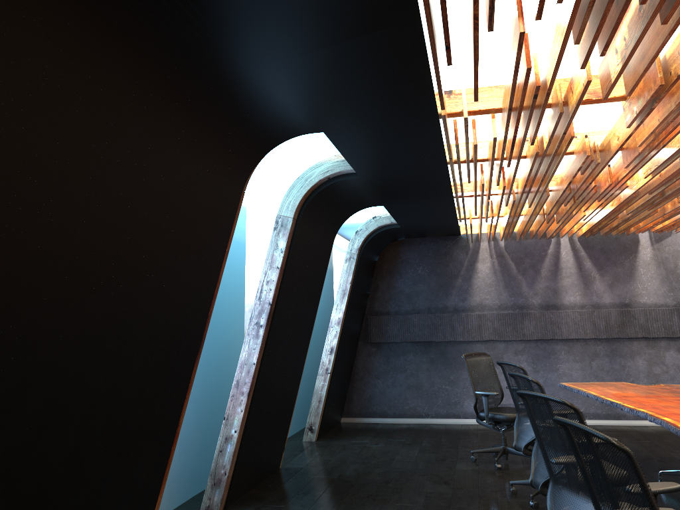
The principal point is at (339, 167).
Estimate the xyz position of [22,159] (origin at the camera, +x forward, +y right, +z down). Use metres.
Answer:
(2.38, -1.30, -0.03)

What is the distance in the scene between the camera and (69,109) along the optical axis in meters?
2.58

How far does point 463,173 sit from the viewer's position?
795 cm

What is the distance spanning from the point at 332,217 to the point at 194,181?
127 inches

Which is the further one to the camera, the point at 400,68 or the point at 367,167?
the point at 367,167

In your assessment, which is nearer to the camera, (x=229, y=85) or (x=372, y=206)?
(x=229, y=85)

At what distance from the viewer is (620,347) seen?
30.3ft

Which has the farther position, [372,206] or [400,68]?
[372,206]

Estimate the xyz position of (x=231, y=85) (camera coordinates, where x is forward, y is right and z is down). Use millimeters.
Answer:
(3448, -643, -487)

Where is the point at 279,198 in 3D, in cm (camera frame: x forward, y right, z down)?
(916, -96, 48)

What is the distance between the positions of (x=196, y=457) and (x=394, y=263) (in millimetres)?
5224

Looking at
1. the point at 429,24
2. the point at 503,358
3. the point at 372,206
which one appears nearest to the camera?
the point at 429,24

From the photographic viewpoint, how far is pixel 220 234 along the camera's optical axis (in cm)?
422

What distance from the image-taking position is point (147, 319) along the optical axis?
138 inches

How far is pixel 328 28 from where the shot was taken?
2.89 metres

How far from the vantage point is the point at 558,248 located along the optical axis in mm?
9819

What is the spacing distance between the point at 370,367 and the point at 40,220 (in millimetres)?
8347

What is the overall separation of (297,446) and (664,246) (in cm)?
656

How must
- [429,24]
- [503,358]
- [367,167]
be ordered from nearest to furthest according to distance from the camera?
[429,24] < [367,167] < [503,358]

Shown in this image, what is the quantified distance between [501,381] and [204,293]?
6945mm

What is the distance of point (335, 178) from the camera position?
19.3 feet

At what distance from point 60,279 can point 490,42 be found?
3.16 meters

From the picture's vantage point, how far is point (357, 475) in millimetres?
6436
